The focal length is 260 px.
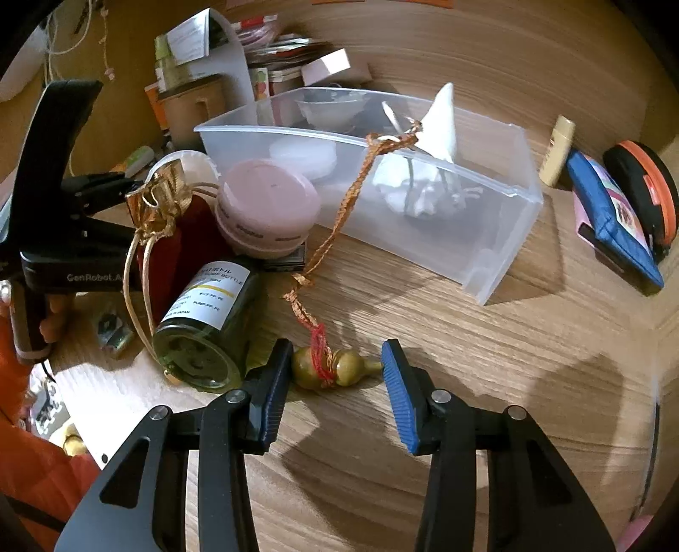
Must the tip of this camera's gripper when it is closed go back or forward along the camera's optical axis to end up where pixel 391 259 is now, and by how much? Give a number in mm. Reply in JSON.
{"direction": "forward", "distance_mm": 41}

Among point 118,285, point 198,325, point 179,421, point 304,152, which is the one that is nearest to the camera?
point 179,421

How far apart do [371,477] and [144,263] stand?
135 mm

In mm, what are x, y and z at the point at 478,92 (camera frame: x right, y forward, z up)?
(195, 246, 259)

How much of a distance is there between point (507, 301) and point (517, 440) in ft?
0.381

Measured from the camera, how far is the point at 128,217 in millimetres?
228

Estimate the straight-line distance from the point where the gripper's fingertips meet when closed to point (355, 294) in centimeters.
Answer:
3.9

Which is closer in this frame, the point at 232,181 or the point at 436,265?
the point at 232,181

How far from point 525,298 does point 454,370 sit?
0.081 metres

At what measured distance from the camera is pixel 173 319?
8.6cm

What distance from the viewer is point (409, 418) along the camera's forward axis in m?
0.069

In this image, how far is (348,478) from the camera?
9.0cm

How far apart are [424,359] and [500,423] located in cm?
6.3

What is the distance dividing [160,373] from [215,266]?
0.074m

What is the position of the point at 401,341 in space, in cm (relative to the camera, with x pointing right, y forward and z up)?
(3.5, 13.3, -3.1)

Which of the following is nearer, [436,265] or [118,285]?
[118,285]

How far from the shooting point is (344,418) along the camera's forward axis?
10.8 cm

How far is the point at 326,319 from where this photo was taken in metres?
0.143

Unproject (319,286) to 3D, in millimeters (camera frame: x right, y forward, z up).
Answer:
(-9, 157, -2)

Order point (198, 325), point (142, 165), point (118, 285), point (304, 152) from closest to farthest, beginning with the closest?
1. point (198, 325)
2. point (118, 285)
3. point (304, 152)
4. point (142, 165)

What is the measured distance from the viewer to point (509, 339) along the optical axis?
5.03 inches

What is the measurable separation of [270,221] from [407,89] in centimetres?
32.7

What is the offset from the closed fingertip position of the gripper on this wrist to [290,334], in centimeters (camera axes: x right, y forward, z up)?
(-2.5, 0.8, 0.9)

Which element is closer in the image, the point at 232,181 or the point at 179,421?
the point at 179,421

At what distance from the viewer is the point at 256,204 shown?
0.130 metres

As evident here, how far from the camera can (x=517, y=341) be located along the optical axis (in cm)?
12.6

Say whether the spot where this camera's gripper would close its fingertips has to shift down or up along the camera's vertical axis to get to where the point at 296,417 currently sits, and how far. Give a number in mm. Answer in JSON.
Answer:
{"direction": "down", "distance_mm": 26}
